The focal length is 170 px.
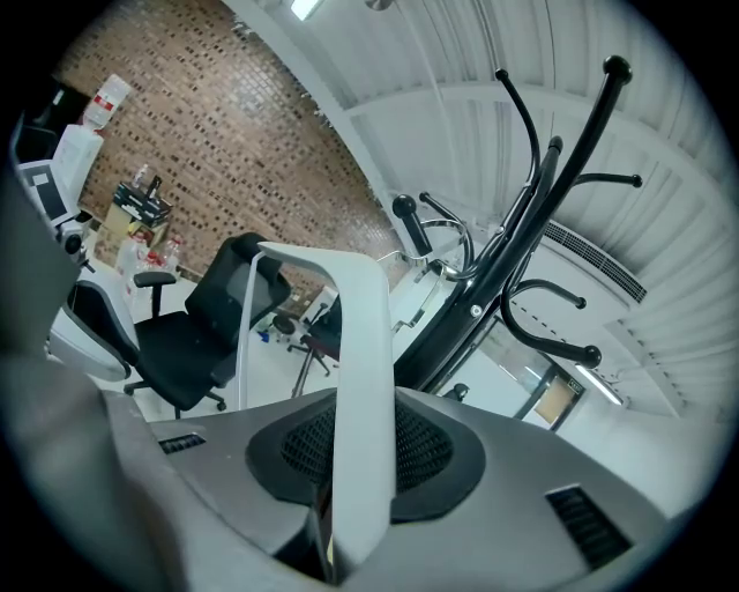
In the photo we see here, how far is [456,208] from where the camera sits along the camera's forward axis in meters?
2.911

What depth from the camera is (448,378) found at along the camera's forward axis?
16.881 ft

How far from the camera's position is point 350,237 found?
4.137 meters

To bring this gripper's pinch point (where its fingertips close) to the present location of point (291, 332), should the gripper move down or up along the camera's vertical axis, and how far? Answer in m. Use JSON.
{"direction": "down", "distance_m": 0.657}

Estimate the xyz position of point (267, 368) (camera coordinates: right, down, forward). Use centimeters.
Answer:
(-151.7, 112.5, 239.0)

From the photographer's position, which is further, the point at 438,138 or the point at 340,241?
the point at 340,241

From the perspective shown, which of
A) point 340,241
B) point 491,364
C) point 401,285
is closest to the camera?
point 340,241

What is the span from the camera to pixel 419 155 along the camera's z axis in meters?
2.665

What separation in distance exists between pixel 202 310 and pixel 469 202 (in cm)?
417.7

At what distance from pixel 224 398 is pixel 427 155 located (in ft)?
14.796

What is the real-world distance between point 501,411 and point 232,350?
676.9 cm

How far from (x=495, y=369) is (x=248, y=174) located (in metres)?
7.685

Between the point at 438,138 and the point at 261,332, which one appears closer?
the point at 438,138

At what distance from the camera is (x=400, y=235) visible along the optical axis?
5.149 m

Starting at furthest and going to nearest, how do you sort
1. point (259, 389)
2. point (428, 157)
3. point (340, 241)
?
point (340, 241) > point (428, 157) > point (259, 389)

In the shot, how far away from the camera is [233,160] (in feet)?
6.067

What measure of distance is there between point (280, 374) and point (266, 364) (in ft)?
0.855

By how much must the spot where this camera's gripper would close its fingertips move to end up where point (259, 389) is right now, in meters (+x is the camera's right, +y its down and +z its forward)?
(-1.413, 1.197, 1.864)

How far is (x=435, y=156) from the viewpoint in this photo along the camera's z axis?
2454 millimetres

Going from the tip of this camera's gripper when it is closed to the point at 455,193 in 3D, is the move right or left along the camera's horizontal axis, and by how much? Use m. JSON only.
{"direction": "right", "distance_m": 1.716}

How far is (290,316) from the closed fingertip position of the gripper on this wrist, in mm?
4639

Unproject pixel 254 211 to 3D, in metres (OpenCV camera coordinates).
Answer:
(-1.861, -1.400, 2.496)

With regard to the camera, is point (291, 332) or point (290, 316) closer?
point (291, 332)

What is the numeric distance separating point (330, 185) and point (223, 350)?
3.235 meters

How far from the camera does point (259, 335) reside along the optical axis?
2.847 meters

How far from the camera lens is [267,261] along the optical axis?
4.124 feet

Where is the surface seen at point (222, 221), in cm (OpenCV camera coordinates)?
(-230.6, -117.8, 224.2)
